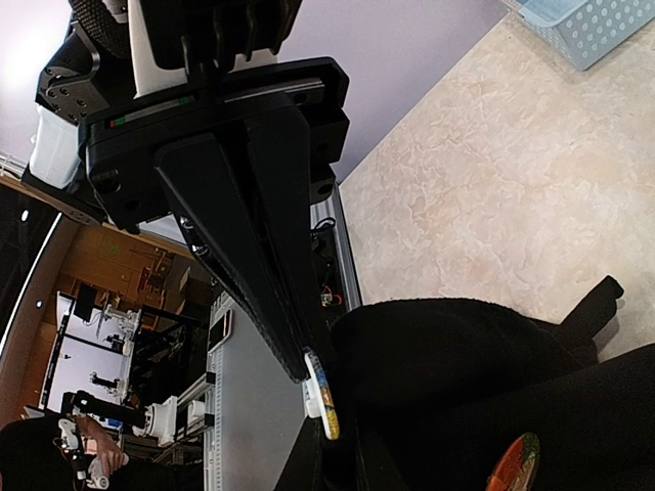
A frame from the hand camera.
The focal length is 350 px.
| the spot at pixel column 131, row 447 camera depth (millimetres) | 2289 |
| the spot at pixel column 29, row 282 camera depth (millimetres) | 3340 |
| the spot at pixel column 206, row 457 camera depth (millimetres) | 689 |
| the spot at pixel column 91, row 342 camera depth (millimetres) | 2758 |
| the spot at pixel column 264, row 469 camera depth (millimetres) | 497 |
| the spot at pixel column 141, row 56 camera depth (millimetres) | 86 |
